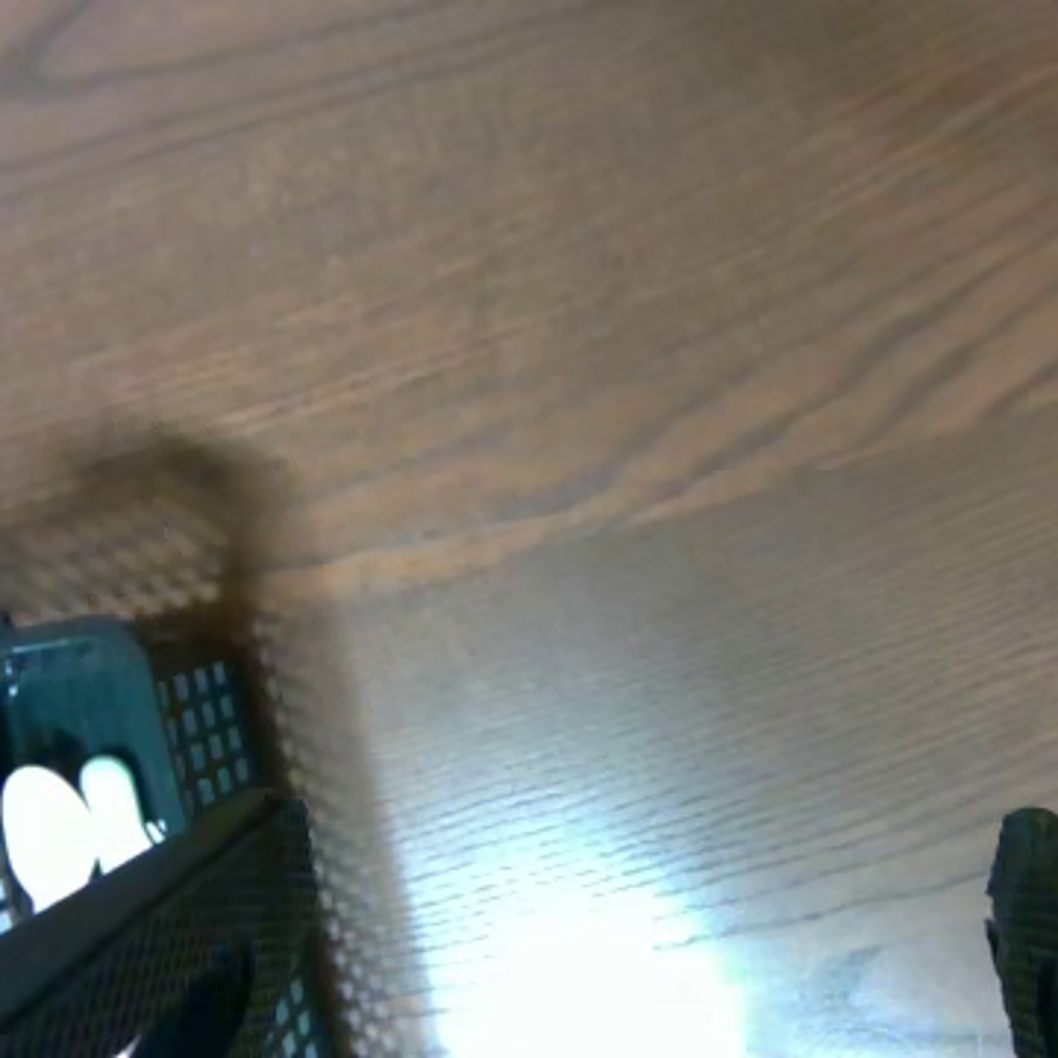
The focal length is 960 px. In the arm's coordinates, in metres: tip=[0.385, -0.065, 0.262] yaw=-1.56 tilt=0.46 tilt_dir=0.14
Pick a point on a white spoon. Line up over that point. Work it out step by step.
White spoon: at (42, 806)
Spot straight below the gripper: (690, 632)
Offset right in the picture ≈ -0.250 m
Offset up in the picture ≈ -0.069 m
Picture right, in the arm's axes = (cos(yaw), sin(yaw)) = (cos(-1.56), sin(-1.56)) = (0.011, -1.000)
Picture up, in the arm's axes = (-sin(yaw), cos(yaw)) = (1.000, 0.011)
Move = offset right × picture right + offset up × picture up = -0.250 × (0.011, -1.000) + (-0.069) × (1.000, 0.011) = (-0.072, 0.249) m
Goal = tip + move = (0.385, -0.065) + (-0.072, 0.249) = (0.313, 0.184) m
Length of the move = √((-0.072)² + 0.249²) = 0.259 m
Already lined up (within 0.02 m)? 0.259 ≥ 0.02, so no
